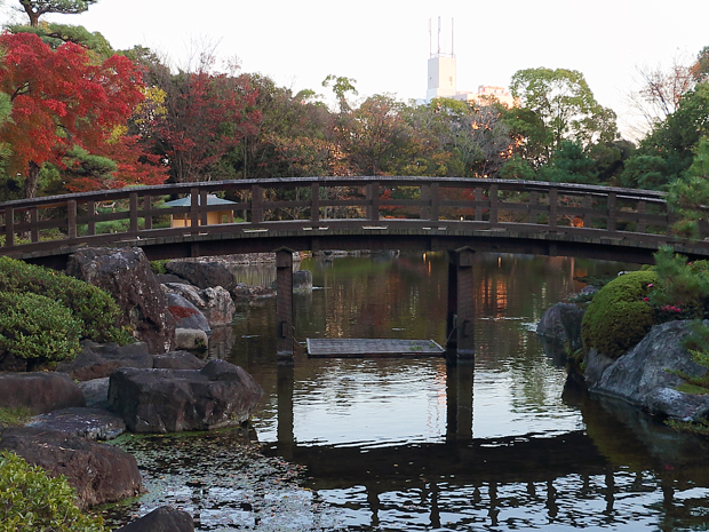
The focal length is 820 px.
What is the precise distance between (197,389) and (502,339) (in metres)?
10.7

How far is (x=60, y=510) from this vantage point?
6.57 metres

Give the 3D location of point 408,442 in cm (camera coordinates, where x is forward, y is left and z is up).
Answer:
(1293, -85, -277)

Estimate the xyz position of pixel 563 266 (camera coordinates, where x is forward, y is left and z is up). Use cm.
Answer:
(4595, -1167, 0)

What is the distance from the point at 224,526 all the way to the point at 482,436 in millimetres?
5526

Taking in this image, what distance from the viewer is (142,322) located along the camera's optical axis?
1768 centimetres

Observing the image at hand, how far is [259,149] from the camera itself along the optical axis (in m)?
48.8

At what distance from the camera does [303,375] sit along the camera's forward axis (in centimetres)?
1770

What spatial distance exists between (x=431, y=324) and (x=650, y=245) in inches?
316

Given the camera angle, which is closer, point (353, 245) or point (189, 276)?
point (353, 245)

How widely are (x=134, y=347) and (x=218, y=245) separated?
3972 millimetres

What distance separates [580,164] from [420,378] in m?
29.1

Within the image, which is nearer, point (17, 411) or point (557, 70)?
point (17, 411)

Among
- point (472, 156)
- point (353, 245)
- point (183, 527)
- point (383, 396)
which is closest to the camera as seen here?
point (183, 527)

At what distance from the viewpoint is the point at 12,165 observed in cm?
2483

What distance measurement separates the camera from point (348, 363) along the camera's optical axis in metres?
19.0

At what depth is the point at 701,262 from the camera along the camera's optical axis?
1626 centimetres

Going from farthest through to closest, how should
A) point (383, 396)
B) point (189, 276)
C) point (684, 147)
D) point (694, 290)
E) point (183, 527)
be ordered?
point (684, 147) → point (189, 276) → point (383, 396) → point (694, 290) → point (183, 527)

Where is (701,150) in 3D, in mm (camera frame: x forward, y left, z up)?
(12719, -5373, 1788)

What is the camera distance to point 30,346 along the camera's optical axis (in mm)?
14359

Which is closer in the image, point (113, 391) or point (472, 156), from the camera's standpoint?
point (113, 391)

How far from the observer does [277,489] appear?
10611 millimetres

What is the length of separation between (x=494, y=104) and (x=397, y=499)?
5530cm
